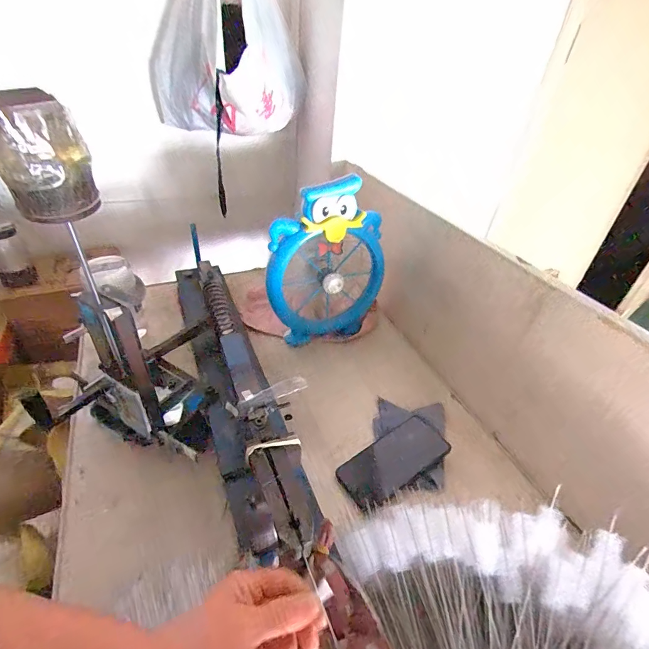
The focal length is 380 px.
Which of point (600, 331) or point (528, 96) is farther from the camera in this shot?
point (528, 96)

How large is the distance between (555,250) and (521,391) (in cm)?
164.8

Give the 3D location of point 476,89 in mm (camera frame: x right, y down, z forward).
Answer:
(494, -763, 1246)

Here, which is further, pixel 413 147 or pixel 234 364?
pixel 413 147

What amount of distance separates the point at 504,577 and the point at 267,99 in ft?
3.092

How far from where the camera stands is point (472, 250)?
0.598 meters

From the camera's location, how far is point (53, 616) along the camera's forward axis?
27.5 centimetres

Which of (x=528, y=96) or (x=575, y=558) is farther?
(x=528, y=96)

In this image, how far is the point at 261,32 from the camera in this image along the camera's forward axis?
0.771m

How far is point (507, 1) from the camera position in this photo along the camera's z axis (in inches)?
42.62

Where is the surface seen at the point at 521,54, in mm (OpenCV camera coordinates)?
(627, -857, 1220)

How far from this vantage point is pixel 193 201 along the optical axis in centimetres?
127.5

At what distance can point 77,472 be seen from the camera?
0.534 meters

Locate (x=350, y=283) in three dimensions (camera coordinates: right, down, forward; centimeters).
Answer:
(5.9, -9.3, 86.7)

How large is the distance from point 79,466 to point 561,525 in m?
0.588

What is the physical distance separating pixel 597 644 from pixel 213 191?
131.6 centimetres

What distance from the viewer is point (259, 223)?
1528 millimetres

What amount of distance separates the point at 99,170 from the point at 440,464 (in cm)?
68.9

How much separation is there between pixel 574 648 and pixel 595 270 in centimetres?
216.4

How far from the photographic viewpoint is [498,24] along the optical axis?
1.107 metres

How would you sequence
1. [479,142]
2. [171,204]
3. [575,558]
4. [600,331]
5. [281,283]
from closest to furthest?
[575,558] < [600,331] < [281,283] < [171,204] < [479,142]

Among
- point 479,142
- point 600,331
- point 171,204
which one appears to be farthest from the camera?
point 479,142

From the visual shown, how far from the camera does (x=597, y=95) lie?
1.417 m
